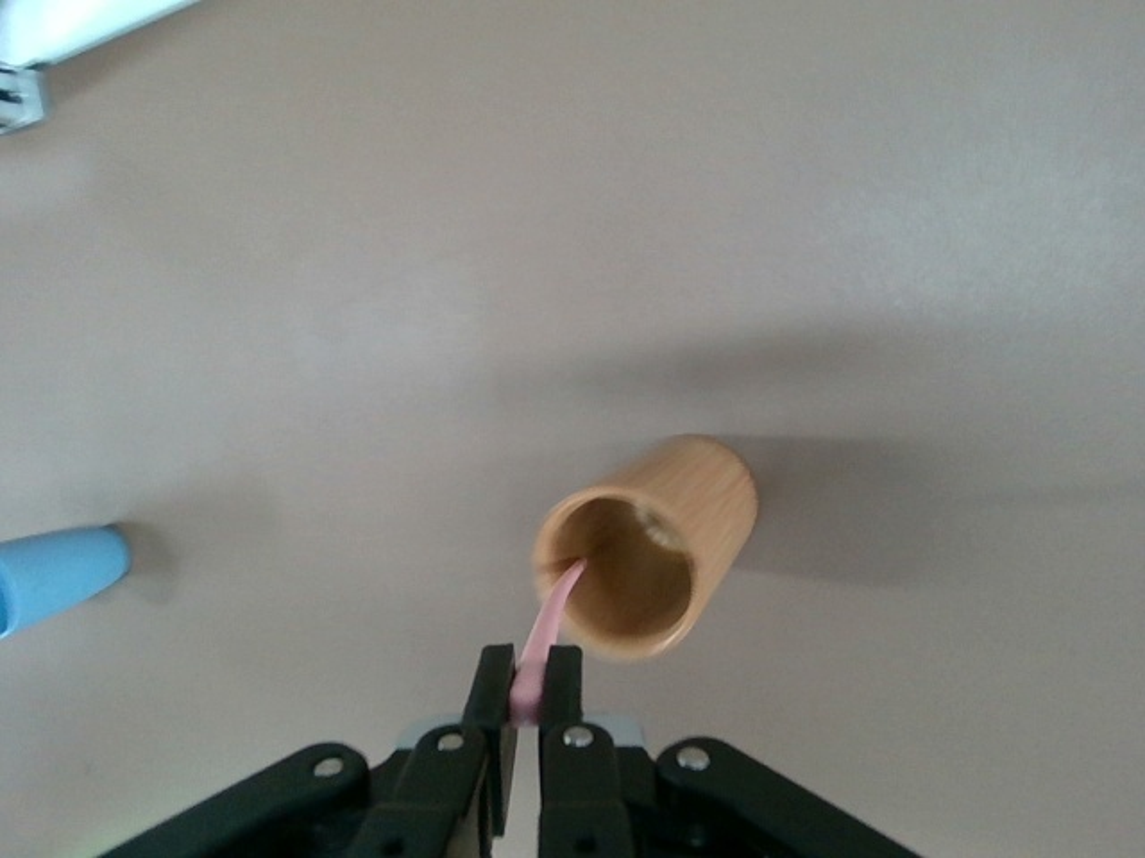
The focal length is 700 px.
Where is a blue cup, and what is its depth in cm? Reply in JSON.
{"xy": [54, 576], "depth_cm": 58.9}
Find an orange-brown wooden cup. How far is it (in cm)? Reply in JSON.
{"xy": [648, 546], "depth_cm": 41.2}
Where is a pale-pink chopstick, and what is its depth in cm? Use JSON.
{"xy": [551, 630], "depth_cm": 18.2}
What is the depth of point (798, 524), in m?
0.398
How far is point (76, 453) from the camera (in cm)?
66.1
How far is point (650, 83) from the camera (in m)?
0.385
